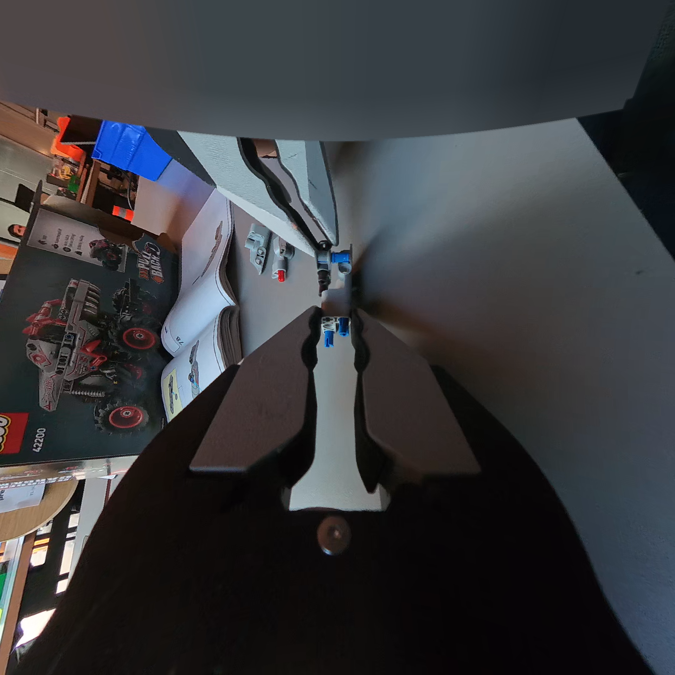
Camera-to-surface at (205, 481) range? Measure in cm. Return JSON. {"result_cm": 6.2}
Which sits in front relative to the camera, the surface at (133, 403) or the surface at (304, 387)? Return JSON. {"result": "surface at (304, 387)"}
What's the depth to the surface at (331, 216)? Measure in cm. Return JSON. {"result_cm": 14.4}
